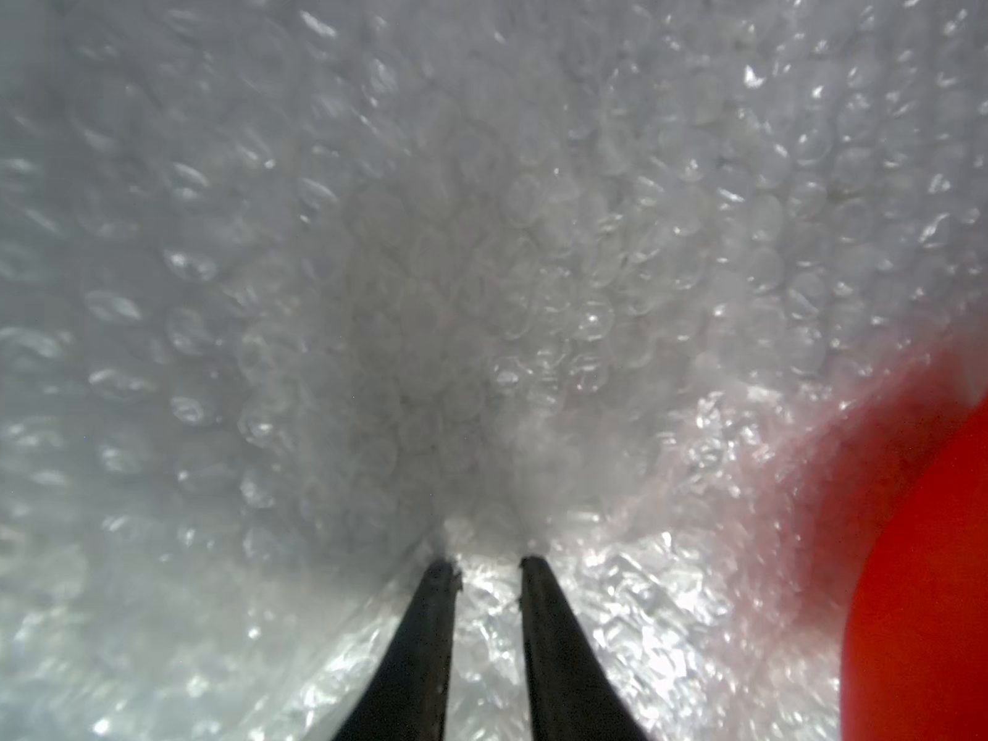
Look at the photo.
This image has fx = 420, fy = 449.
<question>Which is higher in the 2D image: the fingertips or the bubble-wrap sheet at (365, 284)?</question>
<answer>In the 2D image, the bubble-wrap sheet at (365, 284) appears higher than the fingertips.</answer>
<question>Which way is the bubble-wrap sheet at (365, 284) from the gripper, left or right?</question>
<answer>Should be left.</answer>
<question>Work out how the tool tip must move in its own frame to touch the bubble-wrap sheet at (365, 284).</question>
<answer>Shift 24 mm to the left, 63 mm up and 14 mm forward.</answer>
